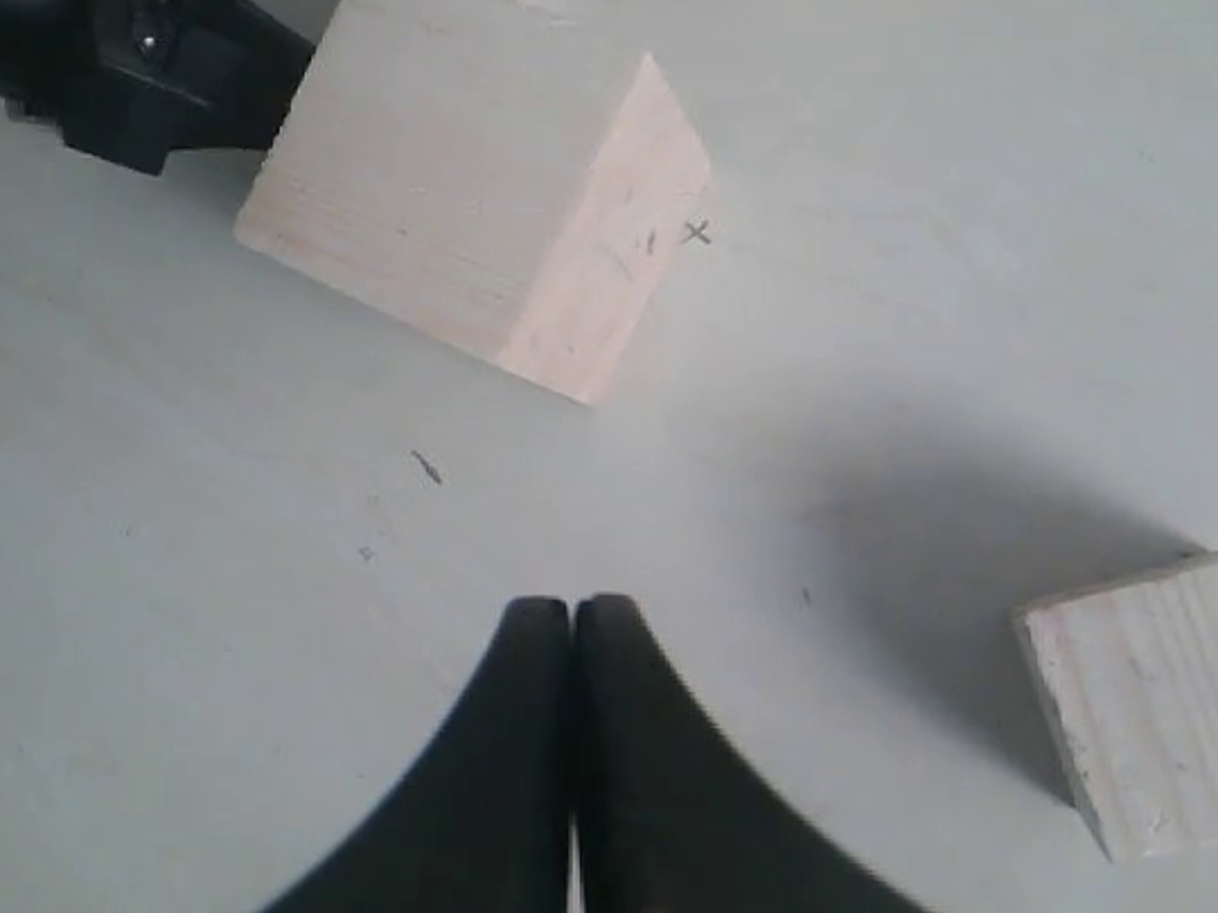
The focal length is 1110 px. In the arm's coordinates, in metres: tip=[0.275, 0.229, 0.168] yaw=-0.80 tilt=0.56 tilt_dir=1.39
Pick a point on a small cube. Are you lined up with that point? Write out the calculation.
Small cube: at (1155, 668)
Going straight down, the gripper lands at: (791, 565)
Gap right in the picture ≈ 0.077 m
Gap up in the picture ≈ -0.014 m
Picture right, in the arm's axes = (cos(yaw), sin(yaw)) = (cos(-0.80), sin(-0.80)) = (0.697, -0.717)
Picture up, in the arm's axes = (-sin(yaw), cos(yaw)) = (0.717, 0.697)
Move = gap right * picture right + gap up * picture up = 0.077 * (0.697, -0.717) + (-0.014) * (0.717, 0.697) = (0.044, -0.065) m
Target = tip + move = (0.275, 0.229) + (0.044, -0.065) = (0.319, 0.164) m
Length of the move = sqrt(0.044^2 + (-0.065)^2) = 0.078 m
Lined up (within 0.02 m)? 0.078 >= 0.02, so no
